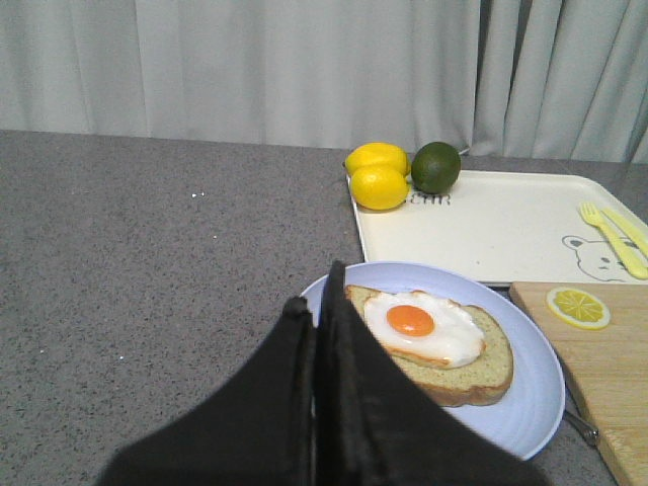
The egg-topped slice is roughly 4.1 inches across.
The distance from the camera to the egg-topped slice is 16.4 inches.
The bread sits 15.2 inches from the camera.
